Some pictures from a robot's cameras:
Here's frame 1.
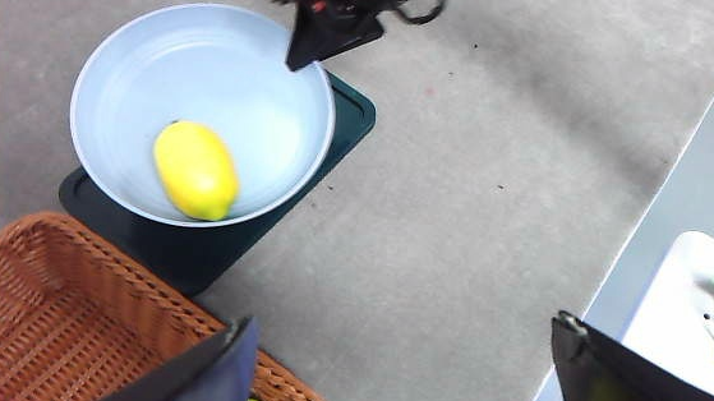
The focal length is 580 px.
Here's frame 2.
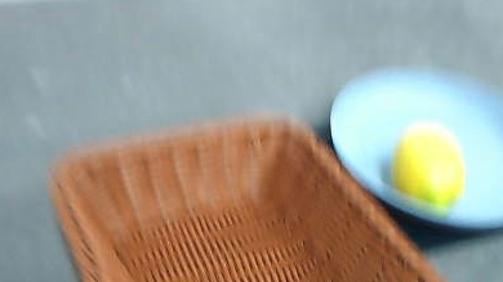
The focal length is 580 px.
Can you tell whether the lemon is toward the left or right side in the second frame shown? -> right
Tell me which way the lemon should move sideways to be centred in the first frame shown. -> right
